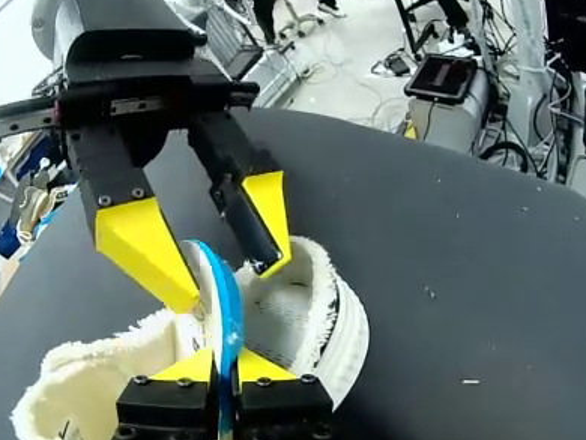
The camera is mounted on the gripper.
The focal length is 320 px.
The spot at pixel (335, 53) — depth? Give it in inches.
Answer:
78.3 inches
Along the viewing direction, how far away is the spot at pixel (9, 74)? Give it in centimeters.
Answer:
246.9 centimeters
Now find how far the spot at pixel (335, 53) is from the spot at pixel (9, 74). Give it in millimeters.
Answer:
3852 millimeters
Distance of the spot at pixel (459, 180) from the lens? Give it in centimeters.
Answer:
18.3 centimeters
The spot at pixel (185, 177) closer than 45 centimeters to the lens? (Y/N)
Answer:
Y
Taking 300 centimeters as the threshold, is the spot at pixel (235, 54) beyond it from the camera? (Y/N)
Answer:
N
